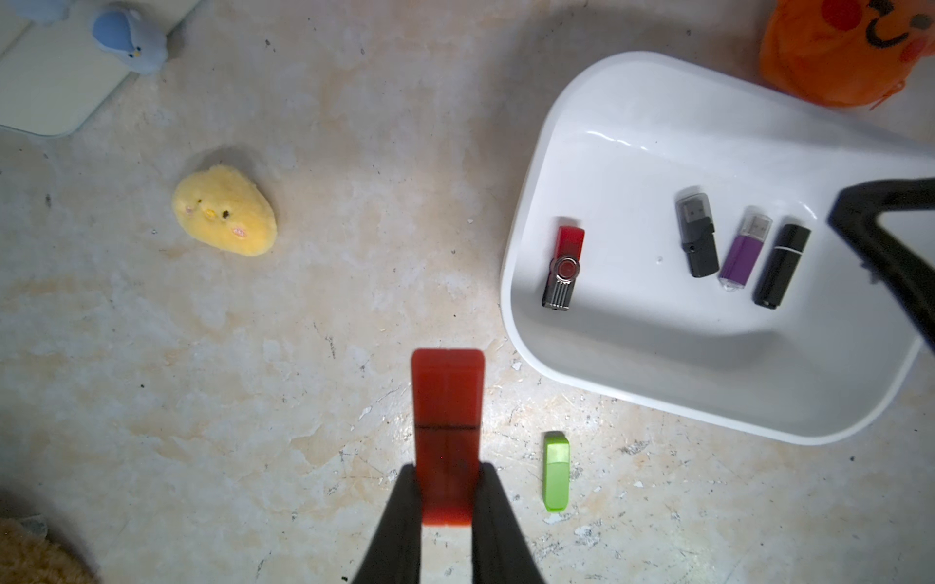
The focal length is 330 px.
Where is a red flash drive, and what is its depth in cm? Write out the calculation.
Position in the image: (446, 370)
Opposite edges: (447, 349), (447, 524)
Span in pixels = 524 - 349 = 175 px
Physical span ≈ 4.0 cm
Depth = focal length × physical span / span in pixels = 330 × 4.0 / 175 = 7.5 cm
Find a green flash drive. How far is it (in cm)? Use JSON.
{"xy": [556, 461], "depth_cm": 25.6}
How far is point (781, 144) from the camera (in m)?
0.195
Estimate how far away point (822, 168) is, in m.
0.208
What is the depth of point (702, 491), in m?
0.272
